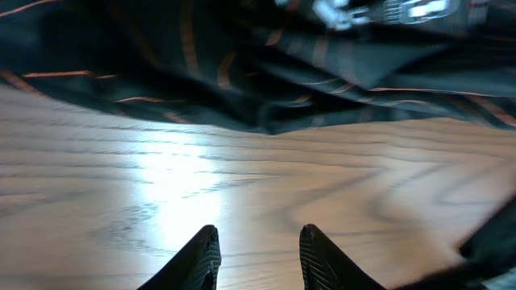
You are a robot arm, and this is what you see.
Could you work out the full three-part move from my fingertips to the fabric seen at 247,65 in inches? 0.2 in to the left, 1.9 in up and 2.8 in forward from the fingertips.
